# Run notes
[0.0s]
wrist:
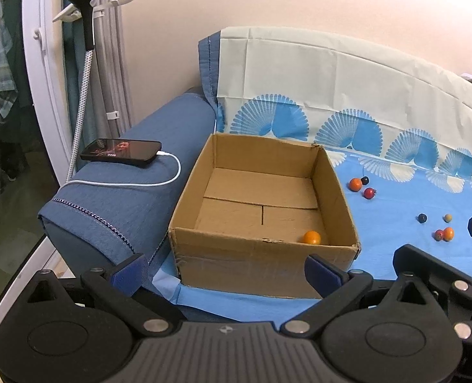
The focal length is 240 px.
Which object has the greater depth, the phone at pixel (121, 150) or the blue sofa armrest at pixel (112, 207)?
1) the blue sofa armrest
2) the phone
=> 2
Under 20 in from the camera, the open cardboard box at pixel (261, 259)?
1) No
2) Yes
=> 2
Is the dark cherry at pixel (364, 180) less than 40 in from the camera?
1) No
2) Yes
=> 2
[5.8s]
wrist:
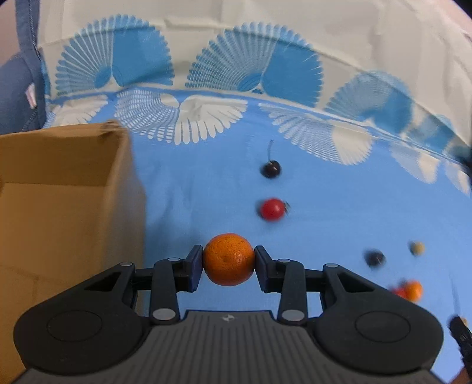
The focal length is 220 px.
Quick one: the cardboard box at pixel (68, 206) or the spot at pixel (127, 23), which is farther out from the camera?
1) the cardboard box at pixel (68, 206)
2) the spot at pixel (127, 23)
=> 2
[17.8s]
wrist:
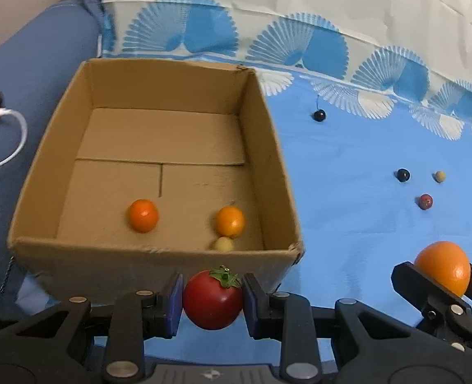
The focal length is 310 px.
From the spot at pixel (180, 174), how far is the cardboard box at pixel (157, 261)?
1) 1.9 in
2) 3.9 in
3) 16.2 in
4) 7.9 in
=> 4
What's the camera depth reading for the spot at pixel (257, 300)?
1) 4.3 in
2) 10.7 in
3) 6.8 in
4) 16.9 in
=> 1
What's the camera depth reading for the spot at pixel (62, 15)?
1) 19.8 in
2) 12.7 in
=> 1
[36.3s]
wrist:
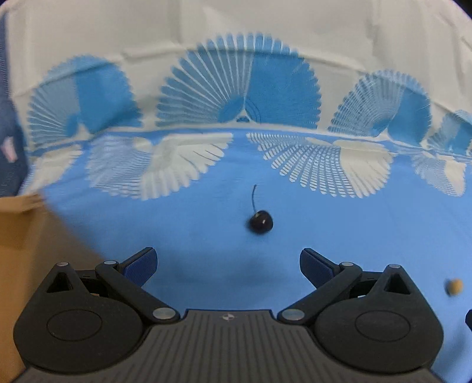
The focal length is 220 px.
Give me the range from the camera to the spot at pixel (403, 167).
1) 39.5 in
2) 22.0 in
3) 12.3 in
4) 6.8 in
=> 3
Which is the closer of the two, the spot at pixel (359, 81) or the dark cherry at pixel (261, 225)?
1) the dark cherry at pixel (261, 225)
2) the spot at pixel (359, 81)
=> 1
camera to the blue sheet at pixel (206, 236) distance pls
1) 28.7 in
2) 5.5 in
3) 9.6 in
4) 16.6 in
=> 3
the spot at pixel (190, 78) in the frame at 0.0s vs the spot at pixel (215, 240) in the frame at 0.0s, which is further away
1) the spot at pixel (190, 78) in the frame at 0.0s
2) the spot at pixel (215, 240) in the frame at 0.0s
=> 1
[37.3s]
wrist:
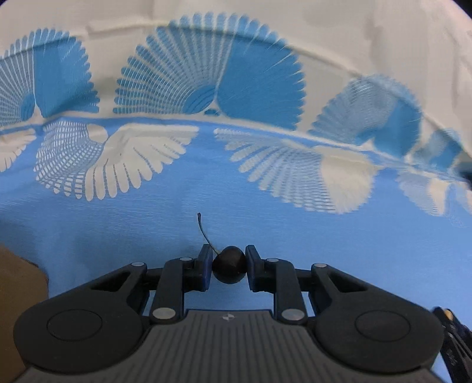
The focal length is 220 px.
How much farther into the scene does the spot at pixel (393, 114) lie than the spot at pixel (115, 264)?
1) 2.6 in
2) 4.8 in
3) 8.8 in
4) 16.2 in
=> 2
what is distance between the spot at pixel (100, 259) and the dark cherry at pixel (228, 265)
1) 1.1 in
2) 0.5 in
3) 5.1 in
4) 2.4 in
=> 3
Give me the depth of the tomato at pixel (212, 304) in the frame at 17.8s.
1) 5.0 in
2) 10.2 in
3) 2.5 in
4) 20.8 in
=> 1
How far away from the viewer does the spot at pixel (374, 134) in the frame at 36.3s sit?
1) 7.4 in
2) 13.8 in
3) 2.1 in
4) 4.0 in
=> 2
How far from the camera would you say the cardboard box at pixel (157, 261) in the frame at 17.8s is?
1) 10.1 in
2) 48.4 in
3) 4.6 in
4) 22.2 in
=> 1
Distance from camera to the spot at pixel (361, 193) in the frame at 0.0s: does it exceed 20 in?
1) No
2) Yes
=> 2
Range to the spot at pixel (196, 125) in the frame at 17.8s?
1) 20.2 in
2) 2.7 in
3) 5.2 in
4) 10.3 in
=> 1
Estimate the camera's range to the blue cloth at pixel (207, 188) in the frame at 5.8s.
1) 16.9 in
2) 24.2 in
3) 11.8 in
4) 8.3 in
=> 3
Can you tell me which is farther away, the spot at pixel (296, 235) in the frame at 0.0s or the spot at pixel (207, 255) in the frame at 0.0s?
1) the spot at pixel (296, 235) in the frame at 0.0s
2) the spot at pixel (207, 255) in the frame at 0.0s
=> 1
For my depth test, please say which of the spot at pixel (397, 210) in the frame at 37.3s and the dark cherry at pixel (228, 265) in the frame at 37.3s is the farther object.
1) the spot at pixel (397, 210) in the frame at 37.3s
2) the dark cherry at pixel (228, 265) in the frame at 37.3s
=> 1
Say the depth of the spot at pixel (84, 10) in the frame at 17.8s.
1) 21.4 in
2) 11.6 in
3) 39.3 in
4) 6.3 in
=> 1
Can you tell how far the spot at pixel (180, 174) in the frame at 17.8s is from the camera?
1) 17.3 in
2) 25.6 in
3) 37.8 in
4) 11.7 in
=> 1
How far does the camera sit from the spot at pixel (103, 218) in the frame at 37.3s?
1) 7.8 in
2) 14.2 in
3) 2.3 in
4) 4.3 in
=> 1
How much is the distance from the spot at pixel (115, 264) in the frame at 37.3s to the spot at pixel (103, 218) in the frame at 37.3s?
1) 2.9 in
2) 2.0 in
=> 2
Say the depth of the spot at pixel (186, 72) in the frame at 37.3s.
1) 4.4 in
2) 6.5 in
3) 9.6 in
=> 3
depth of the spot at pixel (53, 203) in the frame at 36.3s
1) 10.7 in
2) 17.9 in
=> 1
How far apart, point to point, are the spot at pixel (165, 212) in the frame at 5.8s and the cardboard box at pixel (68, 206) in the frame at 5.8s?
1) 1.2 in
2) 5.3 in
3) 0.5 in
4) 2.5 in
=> 2
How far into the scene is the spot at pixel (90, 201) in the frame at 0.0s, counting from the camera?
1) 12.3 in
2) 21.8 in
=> 1
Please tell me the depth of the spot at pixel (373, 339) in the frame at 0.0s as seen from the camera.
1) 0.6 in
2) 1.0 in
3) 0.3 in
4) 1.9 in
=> 4
